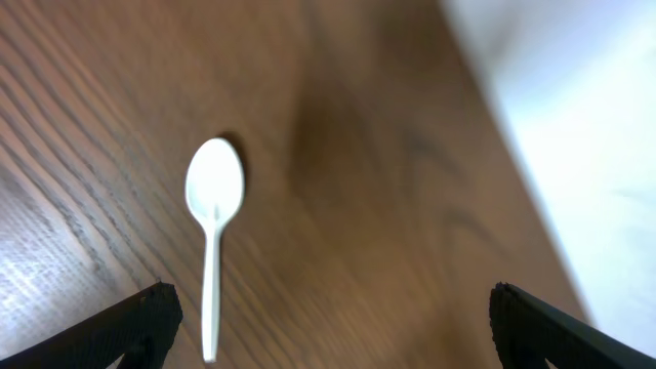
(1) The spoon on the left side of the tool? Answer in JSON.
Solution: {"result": true}
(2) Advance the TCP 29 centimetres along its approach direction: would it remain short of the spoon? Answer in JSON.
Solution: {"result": false}
